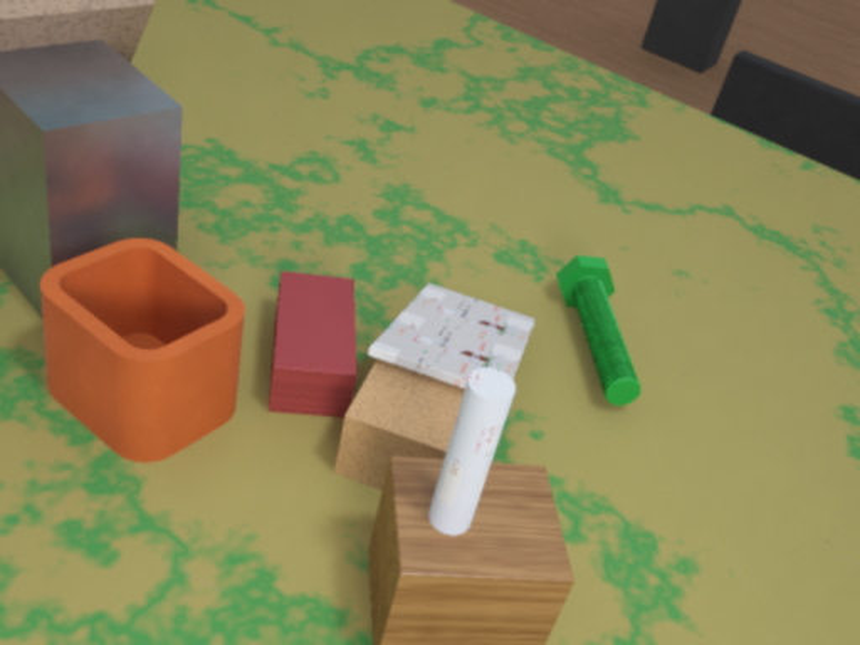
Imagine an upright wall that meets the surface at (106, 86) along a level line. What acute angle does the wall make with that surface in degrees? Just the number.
90
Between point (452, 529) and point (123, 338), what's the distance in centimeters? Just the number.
21
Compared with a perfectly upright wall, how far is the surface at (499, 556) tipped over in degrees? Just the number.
90
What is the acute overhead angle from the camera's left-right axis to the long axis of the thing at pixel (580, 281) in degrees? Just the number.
86
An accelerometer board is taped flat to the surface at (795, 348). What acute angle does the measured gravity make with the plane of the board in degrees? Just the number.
90
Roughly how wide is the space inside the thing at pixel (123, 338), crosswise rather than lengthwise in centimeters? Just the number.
5
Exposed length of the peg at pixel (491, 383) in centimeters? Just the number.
7
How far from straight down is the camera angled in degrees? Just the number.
53
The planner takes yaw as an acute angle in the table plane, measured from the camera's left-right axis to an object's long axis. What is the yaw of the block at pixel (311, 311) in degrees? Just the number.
85
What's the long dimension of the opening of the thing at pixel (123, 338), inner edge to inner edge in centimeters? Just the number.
6
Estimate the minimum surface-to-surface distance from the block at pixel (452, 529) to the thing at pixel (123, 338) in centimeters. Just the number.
10
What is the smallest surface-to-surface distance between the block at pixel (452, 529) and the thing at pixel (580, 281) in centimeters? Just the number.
12
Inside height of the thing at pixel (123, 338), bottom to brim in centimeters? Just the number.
5
